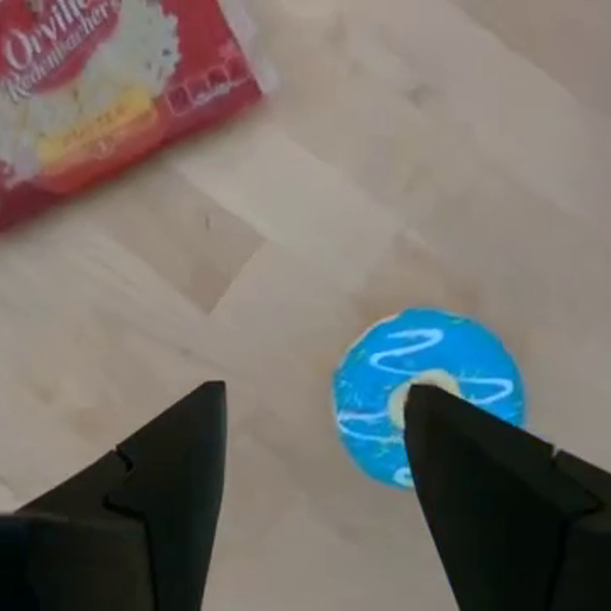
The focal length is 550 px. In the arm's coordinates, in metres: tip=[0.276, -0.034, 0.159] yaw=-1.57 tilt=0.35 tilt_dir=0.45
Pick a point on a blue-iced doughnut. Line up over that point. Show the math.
Blue-iced doughnut: pixel (391, 367)
Where the gripper would land: (335, 332)
Offset right in the picture ≈ 0.025 m
Offset up in the picture ≈ -0.012 m
Picture right, in the arm's axes = (cos(yaw), sin(yaw)) = (cos(-1.57), sin(-1.57)) = (0.001, -1.000)
Picture up, in the arm's axes = (-sin(yaw), cos(yaw)) = (1.000, 0.001)
Move = offset right × picture right + offset up × picture up = 0.025 × (0.001, -1.000) + (-0.012) × (1.000, 0.001) = (-0.012, -0.025) m
New position = tip + move = (0.276, -0.034) + (-0.012, -0.025) = (0.264, -0.059) m
Distance to move = √((-0.012)² + (-0.025)²) = 0.028 m
Lined up before moving (within 0.02 m)? 0.028 ≥ 0.02, so no
